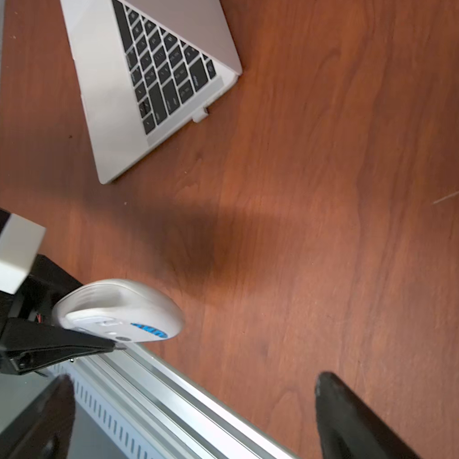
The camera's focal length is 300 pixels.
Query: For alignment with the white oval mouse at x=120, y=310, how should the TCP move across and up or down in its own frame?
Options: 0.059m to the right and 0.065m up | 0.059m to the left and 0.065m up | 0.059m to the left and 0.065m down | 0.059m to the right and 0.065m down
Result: 0.059m to the left and 0.065m down
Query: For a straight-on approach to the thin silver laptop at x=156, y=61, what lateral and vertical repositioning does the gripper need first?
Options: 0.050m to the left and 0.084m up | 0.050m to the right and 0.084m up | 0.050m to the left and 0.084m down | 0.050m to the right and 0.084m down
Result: 0.050m to the left and 0.084m up
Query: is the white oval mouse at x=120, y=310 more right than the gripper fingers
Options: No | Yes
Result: No
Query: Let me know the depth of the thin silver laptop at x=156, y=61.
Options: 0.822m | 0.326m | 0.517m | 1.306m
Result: 0.326m
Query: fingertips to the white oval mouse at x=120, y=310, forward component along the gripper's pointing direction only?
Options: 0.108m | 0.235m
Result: 0.108m
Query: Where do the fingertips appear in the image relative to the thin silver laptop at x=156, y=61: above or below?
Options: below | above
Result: below
